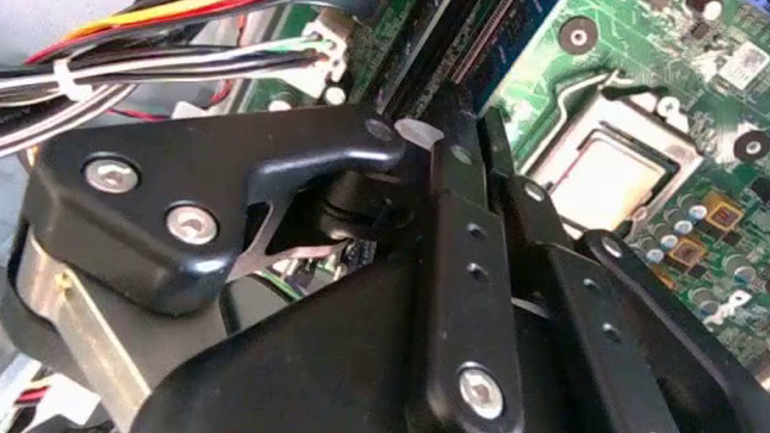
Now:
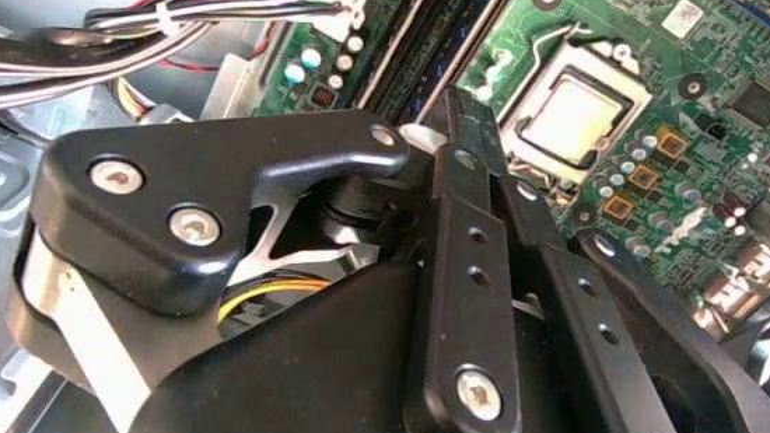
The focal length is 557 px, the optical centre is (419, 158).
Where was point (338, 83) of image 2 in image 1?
hidden
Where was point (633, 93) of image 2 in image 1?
[679, 154]
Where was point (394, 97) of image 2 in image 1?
hidden
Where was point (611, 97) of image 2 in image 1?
[651, 159]
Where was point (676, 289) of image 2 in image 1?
hidden
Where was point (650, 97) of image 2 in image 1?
[699, 159]
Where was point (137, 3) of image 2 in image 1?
[29, 60]
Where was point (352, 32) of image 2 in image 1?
[330, 84]
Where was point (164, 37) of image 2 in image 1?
[71, 102]
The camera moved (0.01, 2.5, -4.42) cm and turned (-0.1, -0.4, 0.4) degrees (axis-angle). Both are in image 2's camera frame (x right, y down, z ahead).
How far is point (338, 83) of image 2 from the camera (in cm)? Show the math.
Same point in image 1: hidden, so can't triangulate
Estimated depth ≈ 22.2 cm
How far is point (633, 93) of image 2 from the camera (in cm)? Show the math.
Same point in image 1: (679, 154)
Lens distortion: small
Without the rotation = (679, 154) rotated by (0.1, 0.4, -0.4) degrees = (684, 151)
Disparity in y = 151 - 93 = 58 px
Pixels from centre = 151 - 158 = -7 px
Depth = (focal length * move down - pixels from centre * move ahead) / disparity = (557 * 2.5 - (-7) * (-4.42)) / 58 = (1392.5 - 30.94) / 58 = 1361.56 / 58 = 23.5 cm
